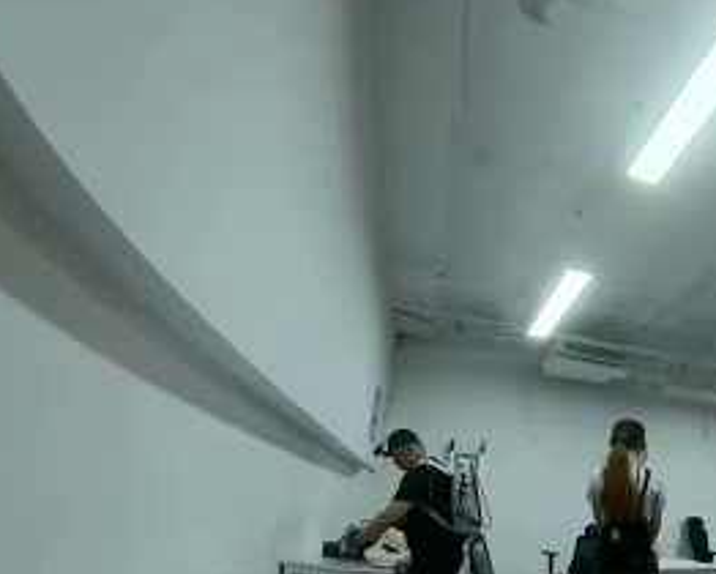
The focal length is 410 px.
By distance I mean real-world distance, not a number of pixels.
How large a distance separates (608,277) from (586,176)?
4.119ft

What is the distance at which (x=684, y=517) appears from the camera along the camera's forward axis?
3249 millimetres

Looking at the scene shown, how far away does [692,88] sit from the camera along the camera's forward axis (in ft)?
4.42

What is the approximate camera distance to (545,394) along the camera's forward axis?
14.071 ft

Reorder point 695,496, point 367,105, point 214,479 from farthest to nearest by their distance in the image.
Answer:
point 695,496, point 367,105, point 214,479

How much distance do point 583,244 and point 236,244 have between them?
2.81 meters

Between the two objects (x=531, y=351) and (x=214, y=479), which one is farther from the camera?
(x=531, y=351)

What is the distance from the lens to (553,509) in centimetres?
362.0

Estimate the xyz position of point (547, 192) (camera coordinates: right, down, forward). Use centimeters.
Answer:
(126.1, -72.3, 276.0)

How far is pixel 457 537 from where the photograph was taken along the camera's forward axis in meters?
1.98

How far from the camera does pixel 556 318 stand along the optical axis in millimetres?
3189

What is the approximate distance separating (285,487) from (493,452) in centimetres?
281.9

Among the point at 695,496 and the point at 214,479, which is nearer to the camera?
the point at 214,479

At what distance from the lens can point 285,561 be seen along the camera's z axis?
73.38 inches

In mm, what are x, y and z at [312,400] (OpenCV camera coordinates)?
(-225, 510, 1962)

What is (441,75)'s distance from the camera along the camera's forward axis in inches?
86.11

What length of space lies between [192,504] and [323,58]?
155.1 centimetres

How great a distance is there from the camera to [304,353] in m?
1.85

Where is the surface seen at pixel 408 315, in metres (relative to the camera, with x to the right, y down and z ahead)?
(0.494, 0.280, 4.272)

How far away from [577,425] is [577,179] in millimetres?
2954

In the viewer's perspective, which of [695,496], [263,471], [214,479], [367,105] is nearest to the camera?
[214,479]

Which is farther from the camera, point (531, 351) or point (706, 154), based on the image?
point (531, 351)

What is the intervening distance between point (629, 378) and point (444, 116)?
345.9 cm
